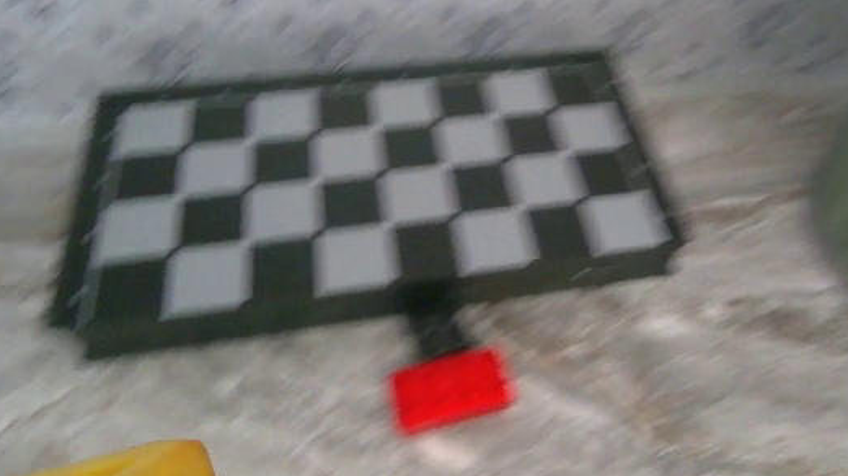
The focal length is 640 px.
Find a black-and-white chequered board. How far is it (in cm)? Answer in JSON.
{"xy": [375, 193], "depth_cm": 38.9}
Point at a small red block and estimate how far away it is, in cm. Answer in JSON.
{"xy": [454, 388], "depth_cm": 34.3}
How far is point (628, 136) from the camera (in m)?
0.433
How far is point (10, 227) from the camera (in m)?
0.403
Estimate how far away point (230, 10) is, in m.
0.431
